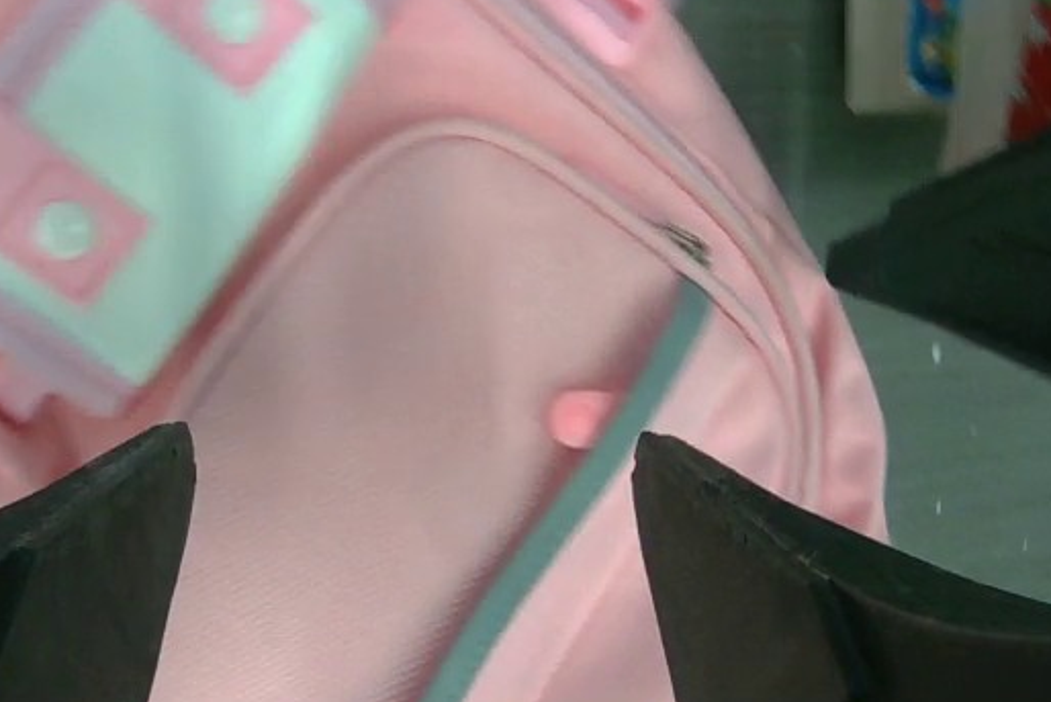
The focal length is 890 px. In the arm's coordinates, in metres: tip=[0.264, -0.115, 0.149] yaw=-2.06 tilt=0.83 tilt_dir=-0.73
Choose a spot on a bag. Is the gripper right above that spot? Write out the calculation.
Bag: pixel (377, 297)
Spot straight below the gripper: (337, 392)
Error right in the picture ≈ 0.010 m
Error up in the picture ≈ 0.024 m
Picture right, in the arm's axes = (cos(yaw), sin(yaw)) = (cos(-2.06), sin(-2.06)) = (-0.470, -0.883)
Picture up, in the arm's axes = (-sin(yaw), cos(yaw)) = (0.883, -0.470)
Move = error right · picture right + error up · picture up = 0.010 · (-0.470, -0.883) + 0.024 · (0.883, -0.470) = (0.016, -0.020) m
Target = tip + move = (0.264, -0.115) + (0.016, -0.020) = (0.280, -0.135) m
Length of the move = √(0.016² + (-0.020)²) = 0.026 m
Lined up (within 0.02 m)? 0.026 ≥ 0.02, so no
